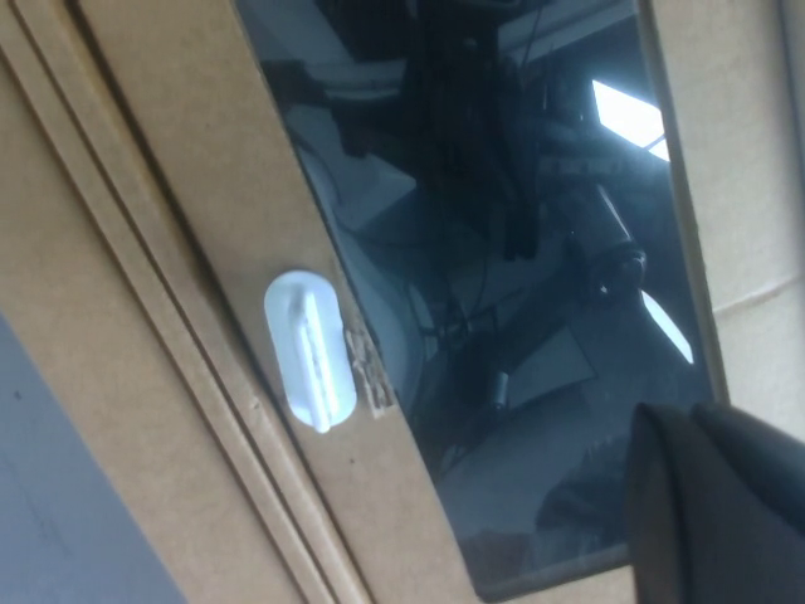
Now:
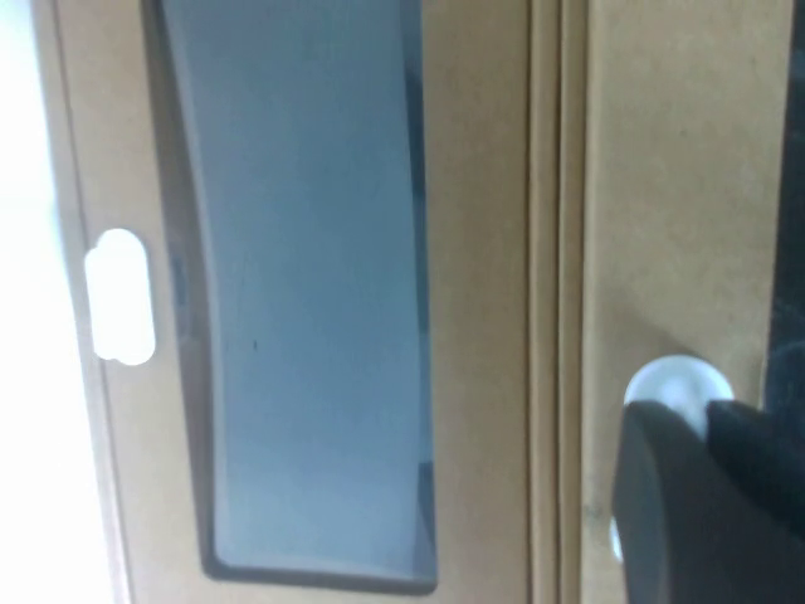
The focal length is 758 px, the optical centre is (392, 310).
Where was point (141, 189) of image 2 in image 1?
out of view
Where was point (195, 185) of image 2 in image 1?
out of view
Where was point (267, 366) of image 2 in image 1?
out of view
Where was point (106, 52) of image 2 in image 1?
out of view
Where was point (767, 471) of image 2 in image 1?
on the gripper
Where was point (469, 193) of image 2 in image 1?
out of view
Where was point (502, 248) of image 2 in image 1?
out of view
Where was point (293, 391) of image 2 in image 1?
out of view
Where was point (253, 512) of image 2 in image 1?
out of view
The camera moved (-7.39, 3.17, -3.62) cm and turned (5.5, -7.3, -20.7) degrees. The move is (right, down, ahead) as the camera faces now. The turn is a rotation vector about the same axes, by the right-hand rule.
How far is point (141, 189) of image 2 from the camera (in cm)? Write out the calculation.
In image 1: out of view, so can't triangulate
Depth ≈ 14.1 cm
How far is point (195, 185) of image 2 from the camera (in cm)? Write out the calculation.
In image 1: out of view, so can't triangulate
Depth ≈ 13.9 cm
